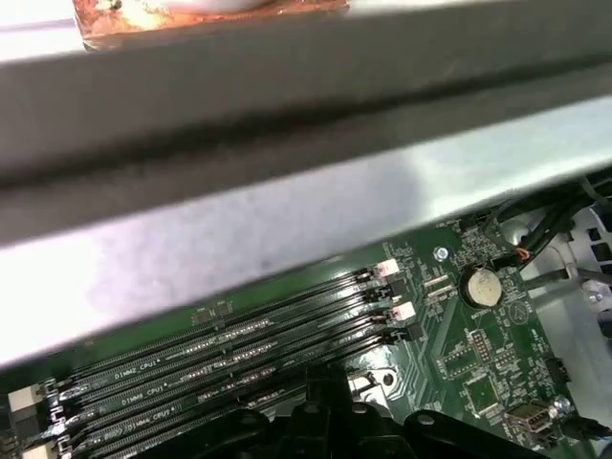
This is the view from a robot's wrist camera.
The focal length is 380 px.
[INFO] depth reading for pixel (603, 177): 0.23m
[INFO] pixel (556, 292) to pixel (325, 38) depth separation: 0.20m
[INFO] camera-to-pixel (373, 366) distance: 0.18m
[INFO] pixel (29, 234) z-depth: 0.02m
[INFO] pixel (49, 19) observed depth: 0.20m
